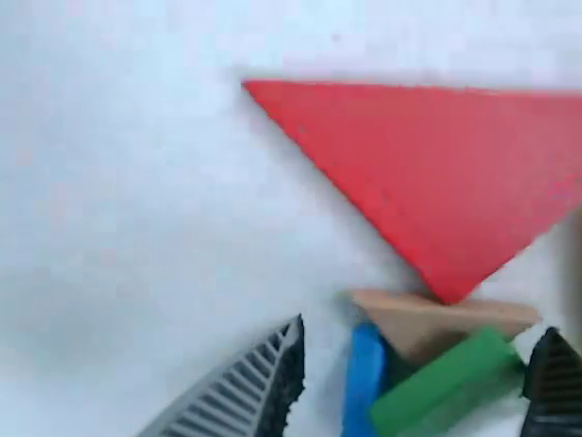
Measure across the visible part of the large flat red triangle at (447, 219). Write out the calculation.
True size: about 5.2 cm
Edge pixels: (444, 300), (453, 88)
Apparent size = sqrt((453 - 444)^2 + (300 - 88)^2) = 212 px
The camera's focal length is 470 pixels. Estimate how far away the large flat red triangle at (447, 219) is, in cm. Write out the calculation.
Depth = focal length * true size / apparent size = 470 * 5.2 / 212 = 11.5 cm
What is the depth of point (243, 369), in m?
0.10
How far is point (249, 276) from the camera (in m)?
0.12
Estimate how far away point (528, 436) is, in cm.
8.7
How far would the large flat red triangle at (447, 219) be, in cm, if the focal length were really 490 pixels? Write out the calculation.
Depth = focal length * true size / apparent size = 490 * 5.2 / 212 = 12.0 cm
